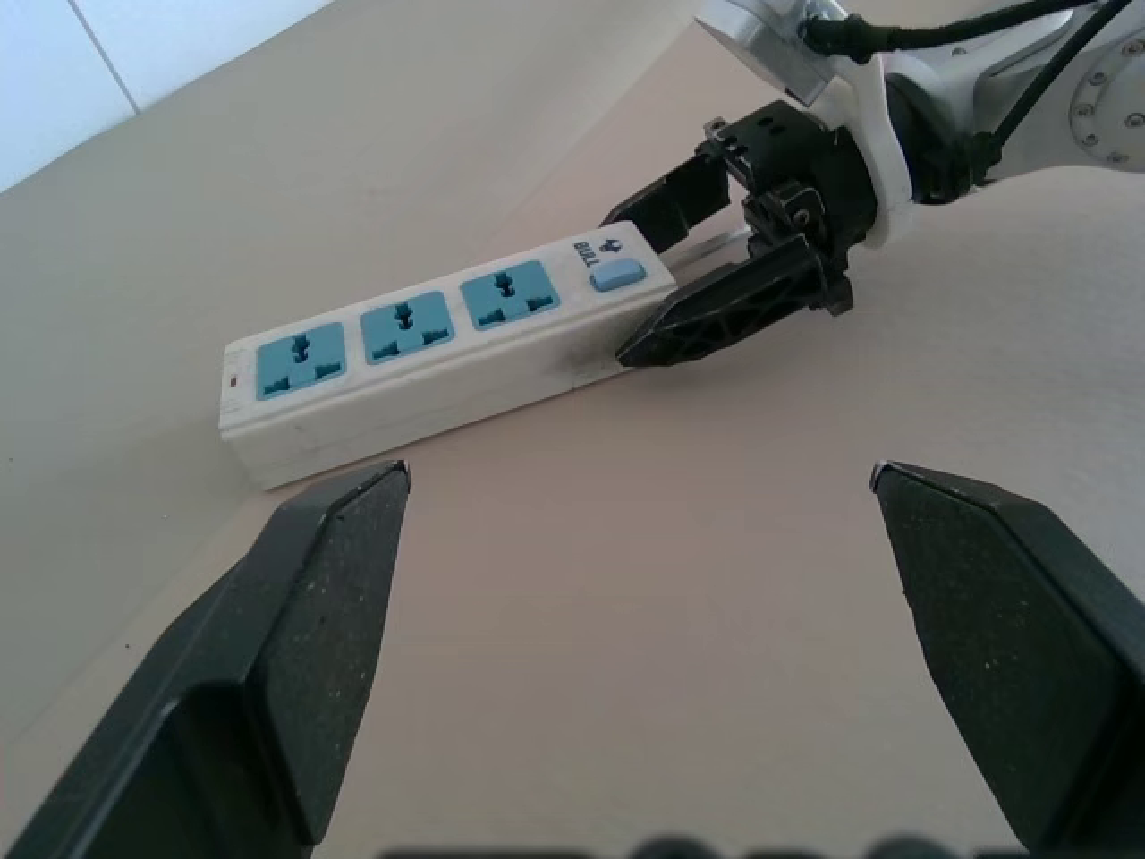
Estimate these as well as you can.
Suppose the small white squarish charger block near <331, 389> and a cup placed at the exact middle of the image trade positions. Which way does the cup travel, left or right?
Answer: Left
With left and right reversed by mistake, which of the small blue button near <610, 276> or the small white squarish charger block near <331, 389> would be picked as 'the one on the left'?
Answer: The small blue button
